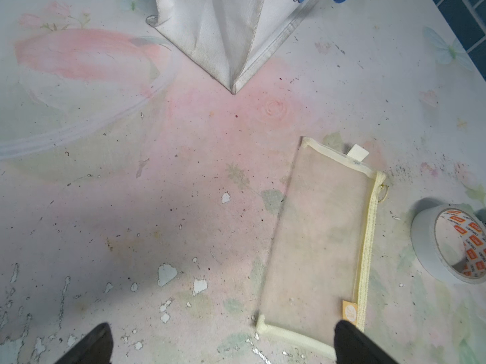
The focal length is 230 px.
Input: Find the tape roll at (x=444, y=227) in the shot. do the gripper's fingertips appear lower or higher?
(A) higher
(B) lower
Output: (B) lower
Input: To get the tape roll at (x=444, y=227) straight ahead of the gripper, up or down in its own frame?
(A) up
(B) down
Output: (B) down
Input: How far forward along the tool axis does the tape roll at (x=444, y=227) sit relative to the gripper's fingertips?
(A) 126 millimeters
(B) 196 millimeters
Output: (B) 196 millimeters
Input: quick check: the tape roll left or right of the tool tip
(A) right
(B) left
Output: (A) right
